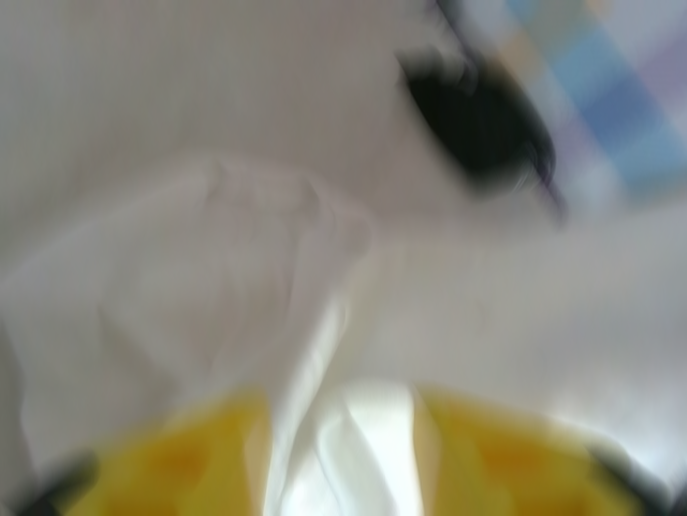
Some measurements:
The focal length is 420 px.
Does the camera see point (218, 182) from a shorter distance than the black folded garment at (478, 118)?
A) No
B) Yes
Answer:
B
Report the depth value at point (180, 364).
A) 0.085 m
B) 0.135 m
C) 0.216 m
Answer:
C
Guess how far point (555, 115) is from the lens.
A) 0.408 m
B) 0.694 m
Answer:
B
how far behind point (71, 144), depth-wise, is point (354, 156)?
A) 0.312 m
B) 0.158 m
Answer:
B
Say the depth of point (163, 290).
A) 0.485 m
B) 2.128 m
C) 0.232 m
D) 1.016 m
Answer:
C
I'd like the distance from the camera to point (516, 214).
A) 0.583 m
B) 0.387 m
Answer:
A
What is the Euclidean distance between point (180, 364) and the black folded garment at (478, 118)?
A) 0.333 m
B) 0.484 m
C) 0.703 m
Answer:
B
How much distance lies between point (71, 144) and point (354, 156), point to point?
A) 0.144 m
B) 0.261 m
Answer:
B
